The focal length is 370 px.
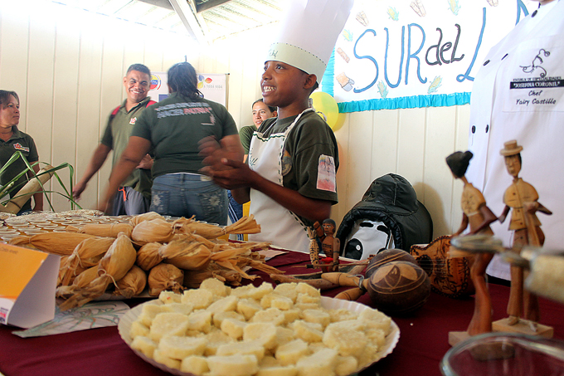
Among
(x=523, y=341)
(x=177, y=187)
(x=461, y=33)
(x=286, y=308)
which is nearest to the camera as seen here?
(x=523, y=341)

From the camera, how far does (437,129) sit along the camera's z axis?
272 centimetres

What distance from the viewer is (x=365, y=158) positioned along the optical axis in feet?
10.6

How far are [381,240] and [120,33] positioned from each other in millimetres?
3527

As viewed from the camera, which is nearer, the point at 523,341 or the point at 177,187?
the point at 523,341

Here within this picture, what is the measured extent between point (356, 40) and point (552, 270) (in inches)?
125

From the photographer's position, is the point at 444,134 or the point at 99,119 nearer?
the point at 444,134

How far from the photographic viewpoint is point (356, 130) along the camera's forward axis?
128 inches

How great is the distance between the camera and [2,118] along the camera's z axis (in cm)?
297

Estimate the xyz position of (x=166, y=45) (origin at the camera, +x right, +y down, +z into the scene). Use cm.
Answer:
(-135, -167, 429)

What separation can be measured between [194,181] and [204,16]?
283 cm

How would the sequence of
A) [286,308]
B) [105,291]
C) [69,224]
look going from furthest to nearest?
[69,224], [105,291], [286,308]

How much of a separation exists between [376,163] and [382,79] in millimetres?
692

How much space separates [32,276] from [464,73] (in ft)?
8.78

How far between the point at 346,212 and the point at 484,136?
6.80 ft

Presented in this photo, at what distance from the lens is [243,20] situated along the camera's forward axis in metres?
4.08

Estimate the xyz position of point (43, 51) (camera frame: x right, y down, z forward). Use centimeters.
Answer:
(-234, -133, 359)

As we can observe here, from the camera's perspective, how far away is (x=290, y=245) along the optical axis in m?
1.49

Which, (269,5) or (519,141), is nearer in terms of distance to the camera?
(519,141)

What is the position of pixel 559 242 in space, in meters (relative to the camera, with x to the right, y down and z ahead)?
(0.80, 0.16, 1.06)

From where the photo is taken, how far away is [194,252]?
0.71 meters

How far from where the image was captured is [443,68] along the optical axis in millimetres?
2580

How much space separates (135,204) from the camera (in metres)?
2.60
